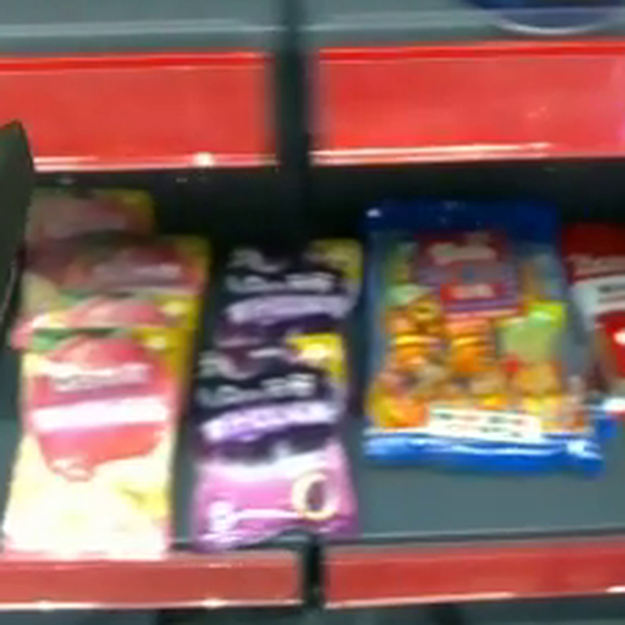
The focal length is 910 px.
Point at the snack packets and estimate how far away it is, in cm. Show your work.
Position in the image: (262, 378)
Opposite edges: (190, 393), (350, 396)
Size in pixels = sqrt((350 - 190)^2 + (396 - 393)^2) = 160 px
Physical size: about 11.7 cm
Distance from the camera = focal length * physical size / size in pixels = 910 * 11.7 / 160 = 66.5 cm
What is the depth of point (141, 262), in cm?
73.3
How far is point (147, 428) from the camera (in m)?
0.629
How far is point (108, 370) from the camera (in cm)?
64.4
